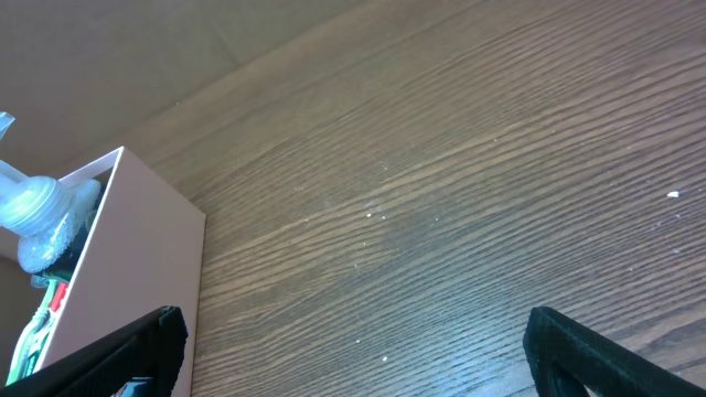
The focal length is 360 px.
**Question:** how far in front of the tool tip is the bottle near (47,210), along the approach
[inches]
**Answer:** 5.7 inches

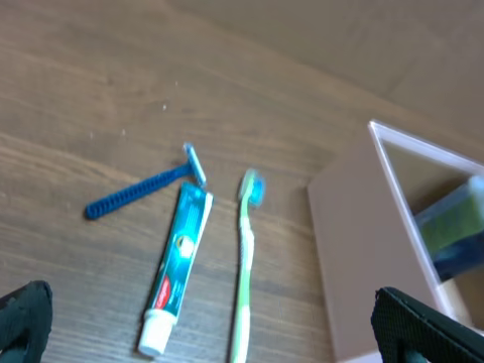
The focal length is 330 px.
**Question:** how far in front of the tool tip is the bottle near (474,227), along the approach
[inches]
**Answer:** 7.1 inches

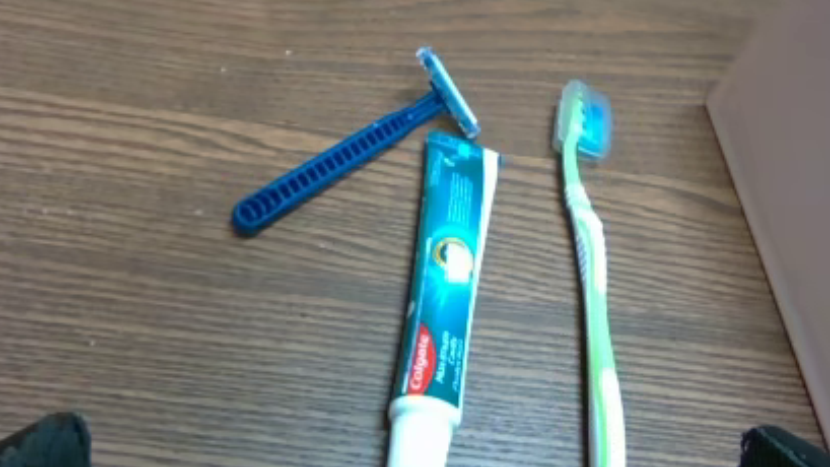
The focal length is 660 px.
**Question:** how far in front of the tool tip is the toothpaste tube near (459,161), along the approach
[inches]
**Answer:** 7.0 inches

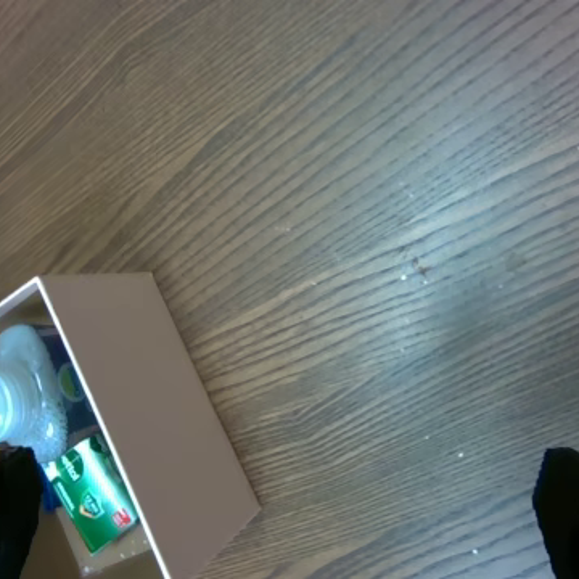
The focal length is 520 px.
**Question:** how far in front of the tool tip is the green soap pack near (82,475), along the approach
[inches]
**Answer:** 8.7 inches

